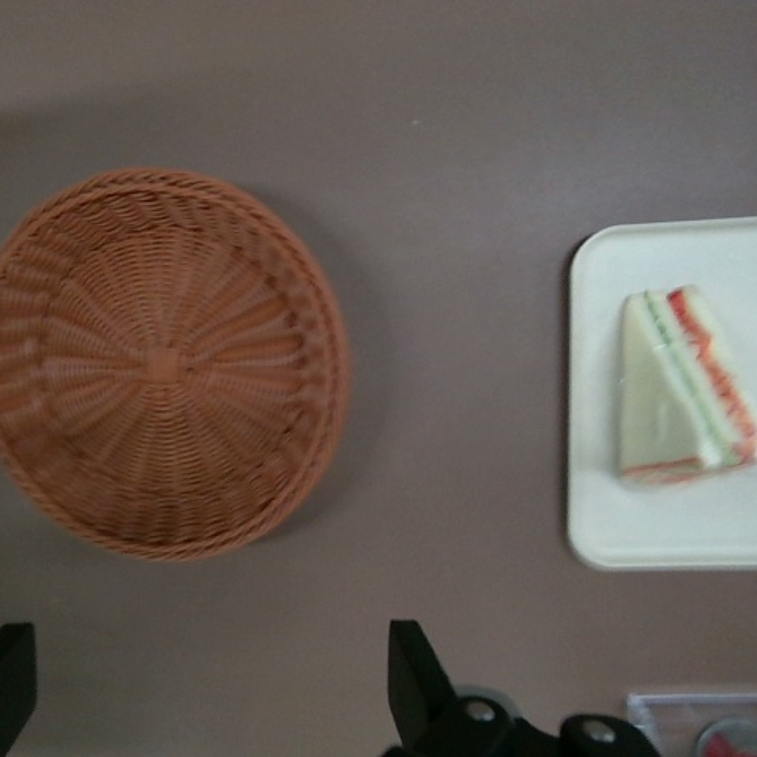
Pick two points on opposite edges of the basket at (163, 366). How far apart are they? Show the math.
Actual span ≈ 29.1 cm
Edge pixels: (72, 187), (249, 541)
Apparent span = √((249 - 72)² + (541 - 187)²) = 396 px
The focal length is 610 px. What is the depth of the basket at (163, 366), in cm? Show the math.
Distance = focal length × actual span / apparent span = 610 × 29.1 / 396 = 44.8 cm
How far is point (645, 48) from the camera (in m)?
0.44
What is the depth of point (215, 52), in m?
0.47
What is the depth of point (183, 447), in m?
0.50
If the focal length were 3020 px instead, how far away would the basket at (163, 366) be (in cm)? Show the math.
Distance = focal length × actual span / apparent span = 3020 × 29.1 / 396 = 221.9 cm
